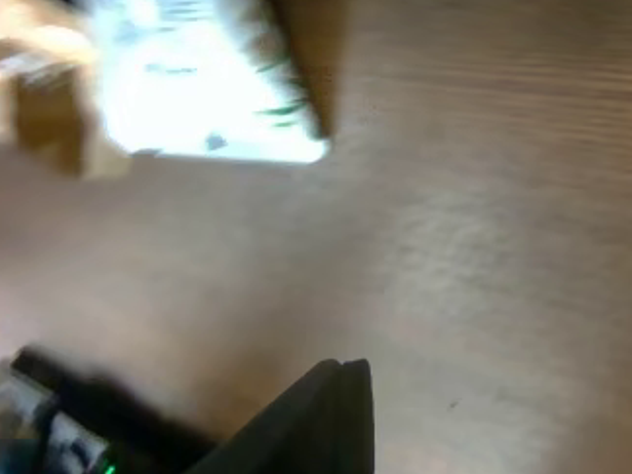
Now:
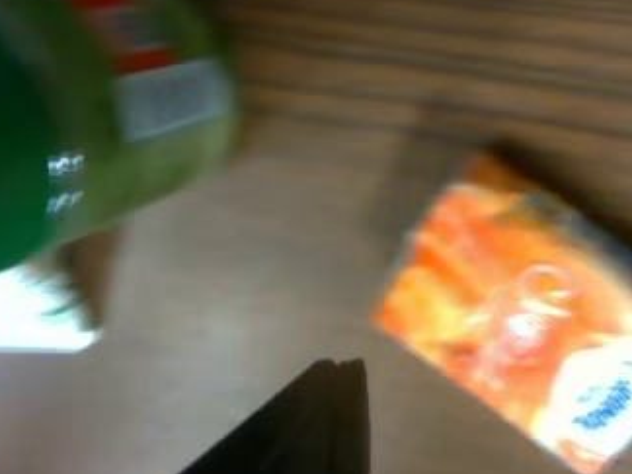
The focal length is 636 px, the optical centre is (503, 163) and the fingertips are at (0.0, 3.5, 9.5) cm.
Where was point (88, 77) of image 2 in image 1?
out of view
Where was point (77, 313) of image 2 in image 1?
[305, 115]
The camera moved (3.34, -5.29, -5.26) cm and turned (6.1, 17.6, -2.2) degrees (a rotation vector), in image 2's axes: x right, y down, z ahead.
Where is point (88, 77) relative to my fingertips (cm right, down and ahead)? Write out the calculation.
In image 1: out of view, so can't triangulate
Estimated depth ≈ 13.7 cm
Right of the camera = (x − centre x) × depth / focal length = (88 − 503) × 13.7 / 636 = -8.9 cm
Down from the camera = (y − centre y) × depth / focal length = (77 − 163) × 13.7 / 636 = -1.9 cm
Offset = (right, down, depth) − fingertips = (-8.9, -1.9, 13.7) − (0.0, 3.5, 9.5) = (-8.9, -5.4, 4.2) cm
Between the fingers? no
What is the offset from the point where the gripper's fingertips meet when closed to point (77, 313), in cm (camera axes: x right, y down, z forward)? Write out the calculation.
In image 1: (305, 115)
Lens distortion: small
Corrected for the turn = (305, 115) rotated by (-6.1, -17.6, 2.2) degrees = (62, 168)
Disparity in y = 168 − 313 = -145 px
Pixels from centre = 168 − 163 = 5 px
Depth = (focal length × move down − pixels from centre × move ahead) / disparity = (636 × (-5.29) − 5 × (-5.26)) / (-145) = (-3364.44 − (-26.3)) / (-145) = -3338.14 / (-145) = 23.0 cm
Right of the camera ≈ -15.6 cm
Down from the camera ≈ 5.5 cm
Offset = (right, down, depth) − fingertips = (-15.6, 5.5, 23.0) − (0.0, 3.5, 9.5) = (-15.6, 2.0, 13.5) cm
Between the fingers? no
